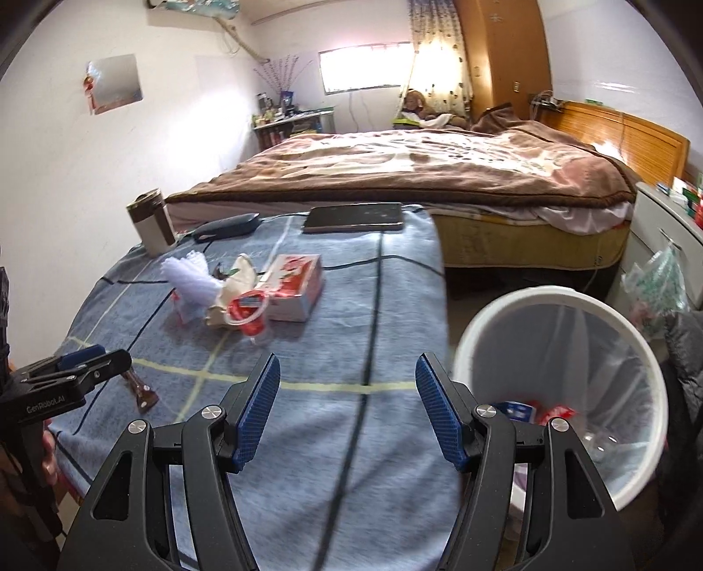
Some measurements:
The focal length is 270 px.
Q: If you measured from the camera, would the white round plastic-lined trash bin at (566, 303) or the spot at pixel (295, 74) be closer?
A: That's the white round plastic-lined trash bin at (566, 303).
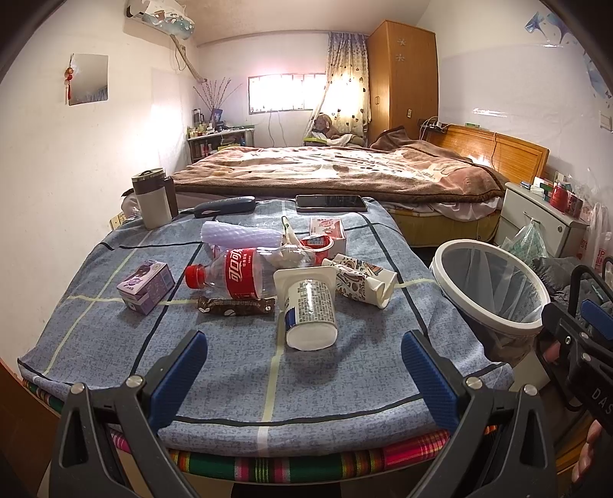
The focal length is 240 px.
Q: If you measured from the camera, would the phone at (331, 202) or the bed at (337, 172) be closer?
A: That's the phone.
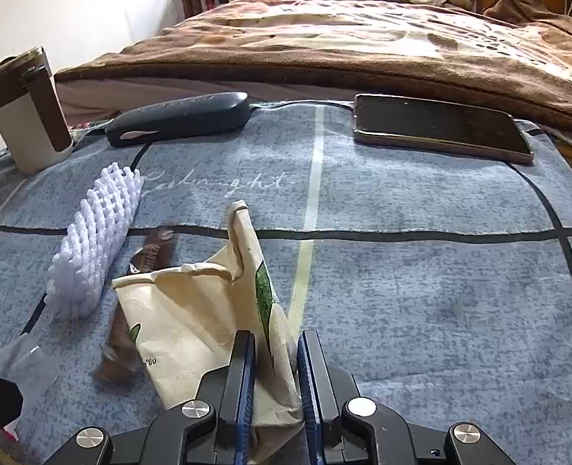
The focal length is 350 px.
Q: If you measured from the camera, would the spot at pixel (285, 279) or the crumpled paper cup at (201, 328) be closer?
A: That's the crumpled paper cup at (201, 328).
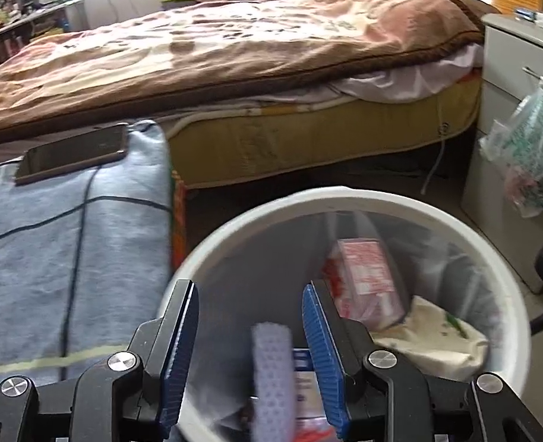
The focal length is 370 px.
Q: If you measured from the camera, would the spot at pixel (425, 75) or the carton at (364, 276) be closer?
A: That's the carton at (364, 276).
